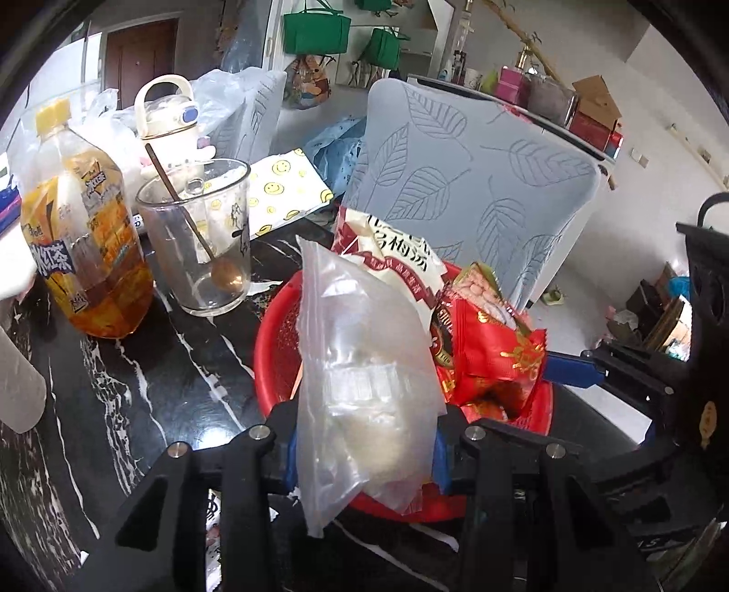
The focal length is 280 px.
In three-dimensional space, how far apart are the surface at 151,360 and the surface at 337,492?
~18.4 centimetres
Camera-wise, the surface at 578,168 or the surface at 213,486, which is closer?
The surface at 213,486 sits closer.
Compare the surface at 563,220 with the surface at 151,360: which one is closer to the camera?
The surface at 151,360 is the nearer one.
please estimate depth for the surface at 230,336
Roughly 20.1 centimetres.
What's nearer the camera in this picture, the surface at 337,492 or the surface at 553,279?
The surface at 337,492, I think.
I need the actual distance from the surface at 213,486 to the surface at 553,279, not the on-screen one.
That's roughly 224.7 centimetres.
